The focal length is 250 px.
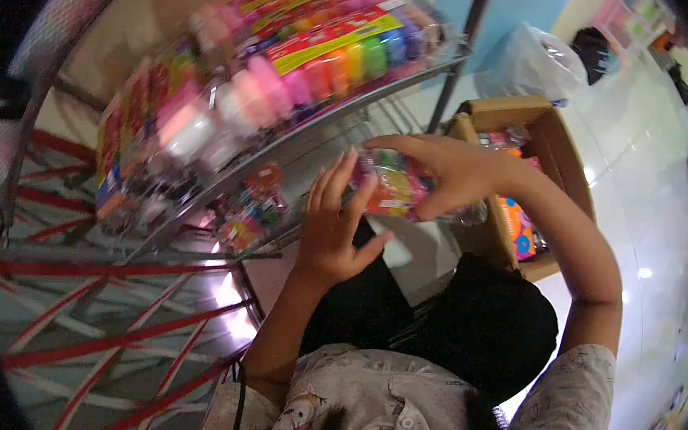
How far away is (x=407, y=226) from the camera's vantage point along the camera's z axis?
791mm

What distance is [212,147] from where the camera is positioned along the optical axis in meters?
0.197

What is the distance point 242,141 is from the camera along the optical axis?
0.210 meters

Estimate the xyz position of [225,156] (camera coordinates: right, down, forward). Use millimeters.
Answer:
(-117, -58, 219)

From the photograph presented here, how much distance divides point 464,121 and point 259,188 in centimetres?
42.0

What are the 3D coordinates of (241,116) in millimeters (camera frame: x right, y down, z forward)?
(-76, -73, 163)

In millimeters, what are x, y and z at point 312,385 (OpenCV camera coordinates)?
(-37, 186, 225)

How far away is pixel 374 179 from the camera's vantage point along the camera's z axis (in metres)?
0.233

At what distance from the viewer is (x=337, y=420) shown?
0.178 meters

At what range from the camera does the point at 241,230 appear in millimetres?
421

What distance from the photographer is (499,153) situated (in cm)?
19.7

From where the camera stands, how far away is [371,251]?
27.8 cm

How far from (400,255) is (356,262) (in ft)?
1.241

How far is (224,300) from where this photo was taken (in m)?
0.700
